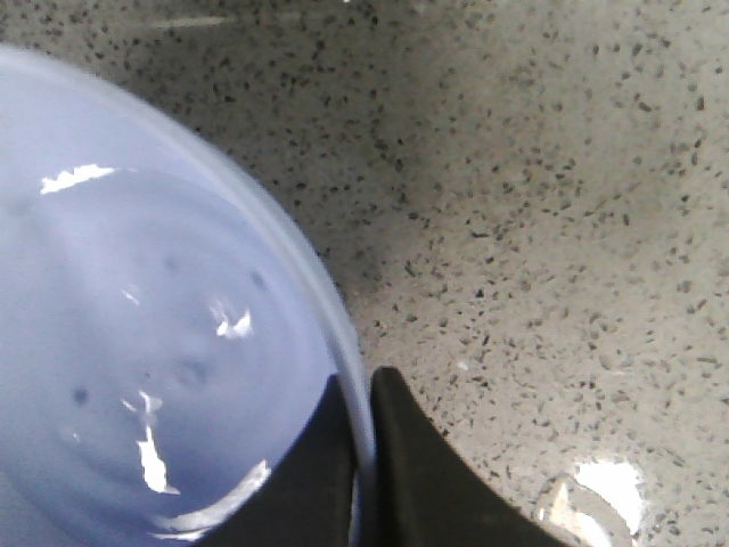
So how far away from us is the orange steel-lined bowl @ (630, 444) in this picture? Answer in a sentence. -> I can't tell, because I don't see any orange steel-lined bowl.
How far does the camera sit from the periwinkle bowl @ (149, 343)? Tell me briefly. -> Looks like 15.0 centimetres.
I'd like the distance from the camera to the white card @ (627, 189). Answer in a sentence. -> I can't answer that: there isn't a white card in the photo.
